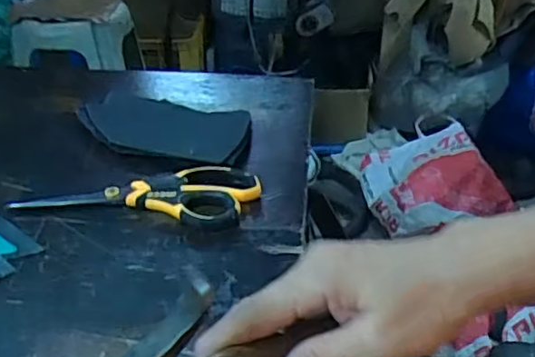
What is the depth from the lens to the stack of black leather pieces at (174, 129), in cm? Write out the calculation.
Opposite edges: (77, 115), (249, 141)
Physical size across the view ≈ 17.6 cm
Apparent size = √((249 − 77)² + (141 − 115)²) = 174 px
Focal length ≈ 610 px
Distance from the camera = focal length × physical size ÷ apparent size = 610 × 17.6 ÷ 174 = 61.7 cm
